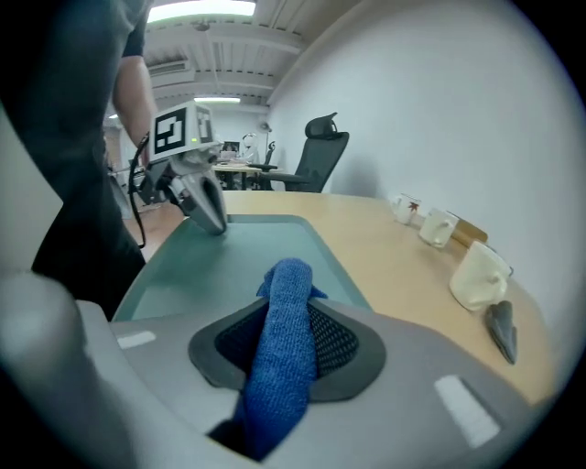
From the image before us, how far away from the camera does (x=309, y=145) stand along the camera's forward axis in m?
1.01

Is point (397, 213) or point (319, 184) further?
point (319, 184)

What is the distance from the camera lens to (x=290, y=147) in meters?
2.15

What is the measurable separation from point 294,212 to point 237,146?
3859mm

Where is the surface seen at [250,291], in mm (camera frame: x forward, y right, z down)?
(137, -43, 67)

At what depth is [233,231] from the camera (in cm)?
23.8

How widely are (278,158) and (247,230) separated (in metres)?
2.86

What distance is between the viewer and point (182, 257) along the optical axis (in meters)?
0.16

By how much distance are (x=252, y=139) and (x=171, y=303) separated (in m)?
2.90

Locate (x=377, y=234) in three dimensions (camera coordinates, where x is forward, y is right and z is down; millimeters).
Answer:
(300, 209, 14)

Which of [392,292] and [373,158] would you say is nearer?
[392,292]

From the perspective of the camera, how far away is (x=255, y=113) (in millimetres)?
3363

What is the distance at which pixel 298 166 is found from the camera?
1.10 metres

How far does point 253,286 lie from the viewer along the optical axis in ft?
0.47

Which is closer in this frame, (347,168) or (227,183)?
(347,168)

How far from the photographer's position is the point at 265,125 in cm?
119.3

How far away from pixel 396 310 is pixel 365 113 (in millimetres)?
1290

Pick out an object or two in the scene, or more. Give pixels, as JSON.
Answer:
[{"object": "ceiling lights", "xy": [198, 10]}]
